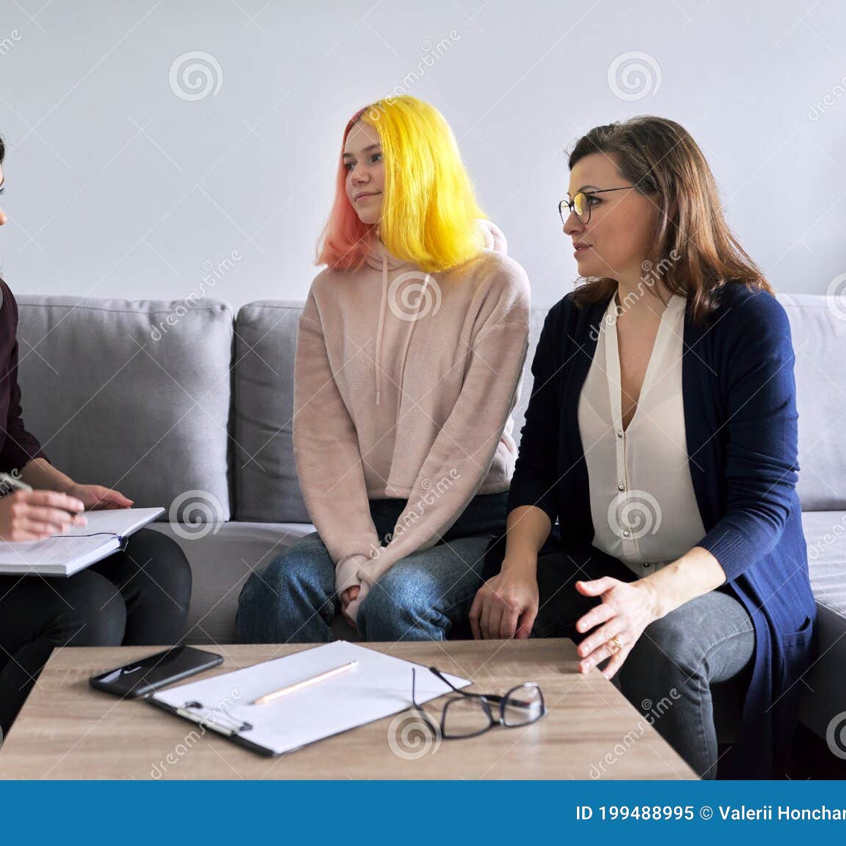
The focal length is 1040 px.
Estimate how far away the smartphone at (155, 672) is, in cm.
120.4
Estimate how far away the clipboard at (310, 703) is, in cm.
111.4
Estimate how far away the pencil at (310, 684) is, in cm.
114.0
